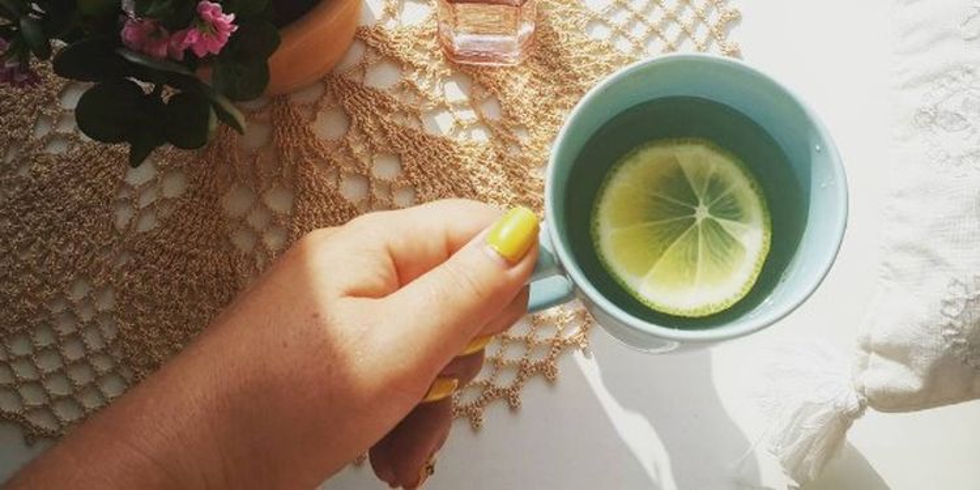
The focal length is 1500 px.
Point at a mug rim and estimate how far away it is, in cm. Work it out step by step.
Position in the image: (738, 323)
Endpoints: (545, 195), (843, 231)
Apparent size = sqrt((843 - 545)^2 + (231 - 195)^2) = 300 px
True size ≈ 7.9 cm
Depth = focal length * true size / apparent size = 1500 * 7.9 / 300 = 39.5 cm
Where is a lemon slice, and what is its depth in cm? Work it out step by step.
Position in the image: (682, 226)
Endpoints: (621, 160), (745, 294)
Apparent size = sqrt((745 - 621)^2 + (294 - 160)^2) = 183 px
True size ≈ 5.5 cm
Depth = focal length * true size / apparent size = 1500 * 5.5 / 183 = 45.1 cm
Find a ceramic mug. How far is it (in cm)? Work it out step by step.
Position in the image: (682, 115)
Endpoints: (541, 241), (834, 147)
Apparent size = sqrt((834 - 541)^2 + (241 - 147)^2) = 308 px
True size ≈ 8.8 cm
Depth = focal length * true size / apparent size = 1500 * 8.8 / 308 = 42.9 cm
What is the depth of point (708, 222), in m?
0.455
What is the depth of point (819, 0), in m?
0.530
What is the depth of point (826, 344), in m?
0.497
